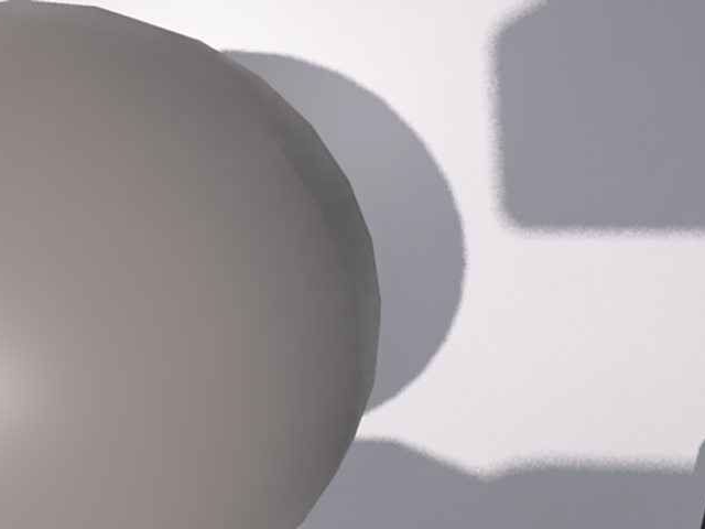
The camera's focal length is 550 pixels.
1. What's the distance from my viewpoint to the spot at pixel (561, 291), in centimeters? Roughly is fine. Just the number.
10
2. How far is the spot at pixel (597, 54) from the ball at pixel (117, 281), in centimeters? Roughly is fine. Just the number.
8
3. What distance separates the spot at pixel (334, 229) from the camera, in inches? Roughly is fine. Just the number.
2
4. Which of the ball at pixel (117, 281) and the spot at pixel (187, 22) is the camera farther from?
spot at pixel (187, 22)
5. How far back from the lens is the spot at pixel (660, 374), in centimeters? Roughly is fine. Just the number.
10
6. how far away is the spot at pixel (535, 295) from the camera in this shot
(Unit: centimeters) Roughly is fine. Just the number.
10
